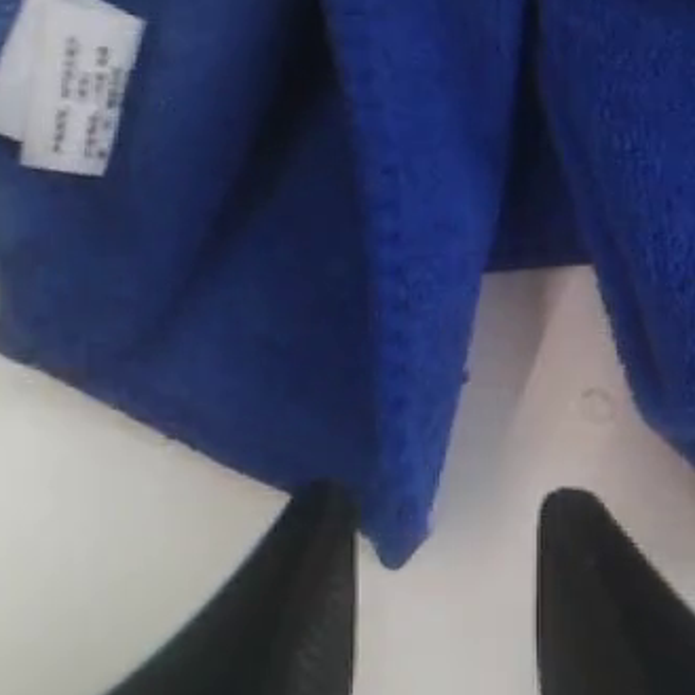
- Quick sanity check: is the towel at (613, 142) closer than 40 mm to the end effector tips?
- no
